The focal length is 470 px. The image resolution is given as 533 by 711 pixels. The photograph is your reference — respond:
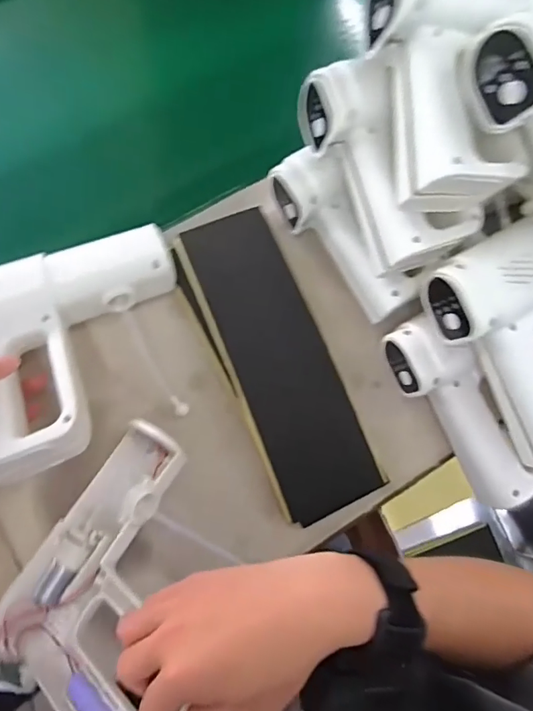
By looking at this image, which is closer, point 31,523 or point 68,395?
point 68,395

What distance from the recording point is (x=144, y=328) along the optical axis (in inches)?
17.48

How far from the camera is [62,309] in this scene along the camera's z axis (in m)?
0.41

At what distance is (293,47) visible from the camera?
68.3 cm

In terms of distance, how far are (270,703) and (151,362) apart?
0.29 metres

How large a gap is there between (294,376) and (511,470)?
0.20 meters

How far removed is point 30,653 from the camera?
1.143 ft

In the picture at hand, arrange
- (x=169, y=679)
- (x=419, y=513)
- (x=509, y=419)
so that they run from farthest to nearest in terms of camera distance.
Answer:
(x=419, y=513)
(x=509, y=419)
(x=169, y=679)

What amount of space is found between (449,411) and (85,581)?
346 millimetres

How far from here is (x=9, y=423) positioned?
351mm

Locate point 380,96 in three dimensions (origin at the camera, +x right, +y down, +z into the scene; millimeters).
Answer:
(91, -208, 401)

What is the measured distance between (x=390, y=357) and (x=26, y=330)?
33.0cm

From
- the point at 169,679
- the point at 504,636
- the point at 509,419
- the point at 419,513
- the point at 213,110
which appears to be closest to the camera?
the point at 169,679

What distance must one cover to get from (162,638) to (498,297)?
1.079 feet

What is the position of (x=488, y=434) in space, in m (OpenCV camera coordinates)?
(0.194, 0.070, 0.427)

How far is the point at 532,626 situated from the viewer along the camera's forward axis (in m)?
0.33

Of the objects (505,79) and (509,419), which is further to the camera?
(509,419)

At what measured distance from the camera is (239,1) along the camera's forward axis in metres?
0.67

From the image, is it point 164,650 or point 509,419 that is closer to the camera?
point 164,650

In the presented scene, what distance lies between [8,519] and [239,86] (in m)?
0.61

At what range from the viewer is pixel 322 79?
0.40 metres

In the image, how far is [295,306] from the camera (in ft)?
1.50

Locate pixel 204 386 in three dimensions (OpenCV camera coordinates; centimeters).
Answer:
(-6.0, 3.1, 45.0)
